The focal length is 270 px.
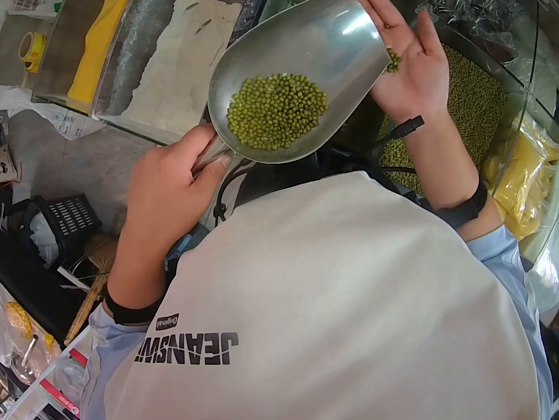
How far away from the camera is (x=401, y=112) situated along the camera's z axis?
8.55 inches

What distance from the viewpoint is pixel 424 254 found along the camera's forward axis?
0.502ft

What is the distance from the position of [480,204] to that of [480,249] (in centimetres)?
4.6

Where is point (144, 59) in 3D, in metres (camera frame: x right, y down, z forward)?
(-0.353, -0.403, 0.578)

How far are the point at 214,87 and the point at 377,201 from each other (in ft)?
0.536

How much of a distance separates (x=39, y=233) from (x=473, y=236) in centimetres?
185.4

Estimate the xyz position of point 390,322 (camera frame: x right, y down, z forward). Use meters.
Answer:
(0.067, 0.066, 0.142)

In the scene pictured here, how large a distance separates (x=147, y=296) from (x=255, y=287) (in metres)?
0.128

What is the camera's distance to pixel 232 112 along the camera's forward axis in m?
0.243

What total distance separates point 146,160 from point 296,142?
141 mm

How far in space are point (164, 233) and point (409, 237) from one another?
185 mm

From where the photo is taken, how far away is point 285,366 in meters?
0.133

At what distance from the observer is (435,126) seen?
0.212 m

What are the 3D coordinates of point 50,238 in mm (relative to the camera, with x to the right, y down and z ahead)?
(-1308, 193, 1150)

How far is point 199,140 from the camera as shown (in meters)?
0.209

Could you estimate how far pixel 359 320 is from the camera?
0.144 m

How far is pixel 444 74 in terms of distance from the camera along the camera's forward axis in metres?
0.190

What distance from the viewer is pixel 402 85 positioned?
210mm
